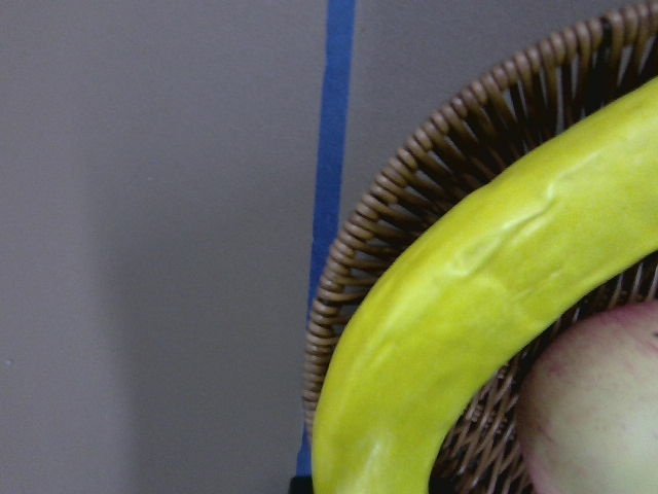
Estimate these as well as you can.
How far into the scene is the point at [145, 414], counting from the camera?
It's 22.2 cm away.
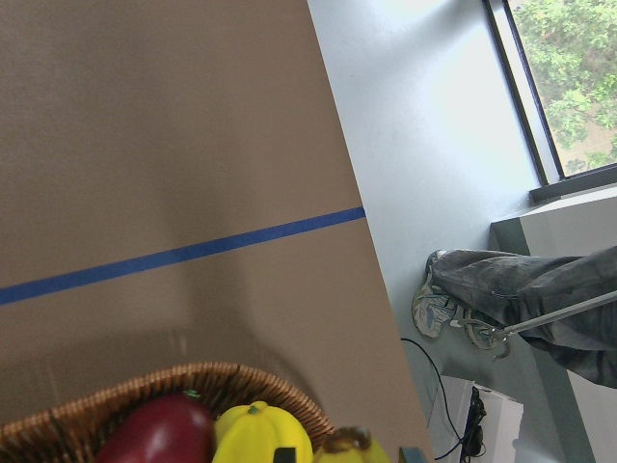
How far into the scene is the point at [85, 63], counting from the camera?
It's 31.6 cm away.
